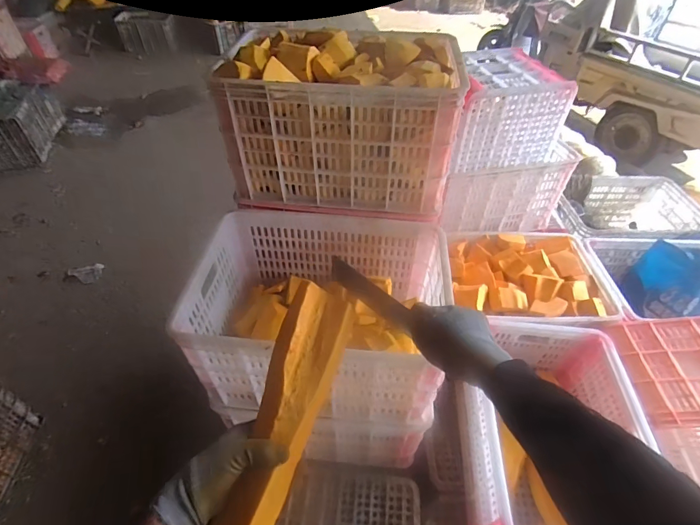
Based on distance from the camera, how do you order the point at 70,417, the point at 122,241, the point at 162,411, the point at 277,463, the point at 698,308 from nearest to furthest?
1. the point at 277,463
2. the point at 698,308
3. the point at 70,417
4. the point at 162,411
5. the point at 122,241

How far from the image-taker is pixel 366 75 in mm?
774

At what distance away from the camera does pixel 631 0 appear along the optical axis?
203.7 centimetres

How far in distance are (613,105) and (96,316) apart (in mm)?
2992

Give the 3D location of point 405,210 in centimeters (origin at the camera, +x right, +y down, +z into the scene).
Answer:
(12.8, -12.1, 88.5)

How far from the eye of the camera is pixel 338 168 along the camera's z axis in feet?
2.723

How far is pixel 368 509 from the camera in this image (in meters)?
0.951

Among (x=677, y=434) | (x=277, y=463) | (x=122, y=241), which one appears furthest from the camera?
(x=122, y=241)

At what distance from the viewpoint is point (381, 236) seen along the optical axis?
0.889m

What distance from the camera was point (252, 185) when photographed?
86.9 cm

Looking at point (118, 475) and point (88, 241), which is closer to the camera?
point (118, 475)

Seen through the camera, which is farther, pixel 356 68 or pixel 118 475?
pixel 118 475

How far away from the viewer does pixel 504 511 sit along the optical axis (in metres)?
0.748

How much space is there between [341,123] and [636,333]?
0.933 metres

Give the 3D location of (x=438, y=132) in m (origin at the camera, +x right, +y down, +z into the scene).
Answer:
(0.169, -0.249, 0.737)

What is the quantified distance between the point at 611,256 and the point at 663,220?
0.430m

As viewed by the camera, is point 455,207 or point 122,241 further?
point 122,241

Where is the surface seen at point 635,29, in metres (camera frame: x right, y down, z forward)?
(1.596, -1.302, 2.146)

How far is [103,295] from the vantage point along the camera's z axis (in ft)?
5.560

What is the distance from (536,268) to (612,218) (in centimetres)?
78.8

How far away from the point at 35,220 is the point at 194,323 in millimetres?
1904

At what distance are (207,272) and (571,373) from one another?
3.530ft

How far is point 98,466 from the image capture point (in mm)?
1436
